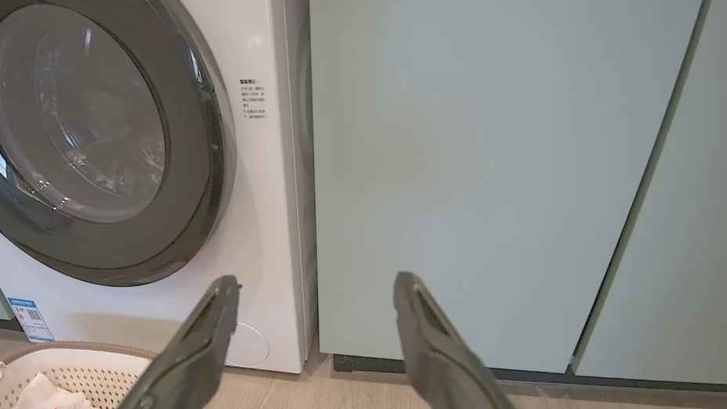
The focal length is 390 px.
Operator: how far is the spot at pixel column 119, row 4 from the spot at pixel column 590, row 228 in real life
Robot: 64.5 centimeters
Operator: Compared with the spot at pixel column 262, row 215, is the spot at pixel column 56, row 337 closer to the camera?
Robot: No
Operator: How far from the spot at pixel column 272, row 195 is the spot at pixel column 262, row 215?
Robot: 3.7 centimeters
